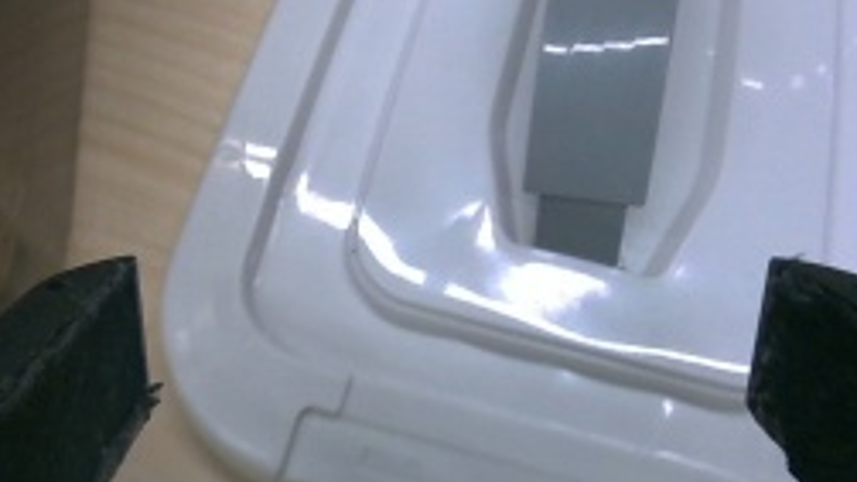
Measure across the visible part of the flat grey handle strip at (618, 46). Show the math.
Actual size ≈ 2.4 cm
Opposite edges: (541, 34), (665, 54)
Size in the image = √((665 - 541)² + (54 - 34)²) = 126 px
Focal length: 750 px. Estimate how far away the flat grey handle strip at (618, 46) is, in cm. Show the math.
Distance from the camera = focal length × actual size / size in the image = 750 × 2.4 / 126 = 14.3 cm
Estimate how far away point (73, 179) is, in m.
0.18
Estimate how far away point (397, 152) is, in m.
0.18
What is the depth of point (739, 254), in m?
0.17
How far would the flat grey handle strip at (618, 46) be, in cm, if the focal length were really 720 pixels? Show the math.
Distance from the camera = focal length × actual size / size in the image = 720 × 2.4 / 126 = 13.7 cm
